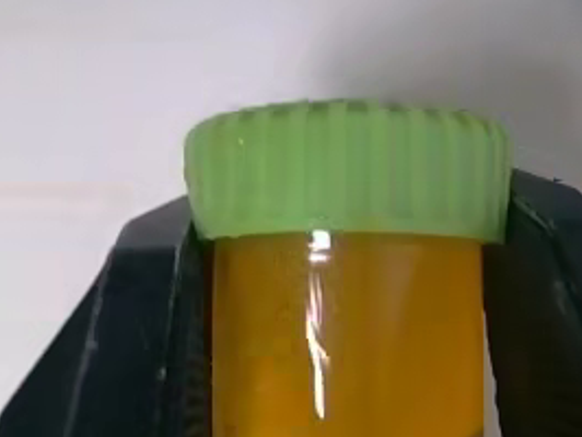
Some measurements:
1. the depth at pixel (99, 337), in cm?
I'd estimate 7 centimeters.
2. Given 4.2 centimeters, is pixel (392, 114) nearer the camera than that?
no
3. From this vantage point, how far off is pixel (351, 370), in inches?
It's about 3 inches away.
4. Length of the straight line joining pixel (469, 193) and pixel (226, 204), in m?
Looks like 0.02 meters.
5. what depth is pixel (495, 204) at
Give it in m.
Its depth is about 0.08 meters.
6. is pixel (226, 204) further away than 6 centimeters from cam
yes
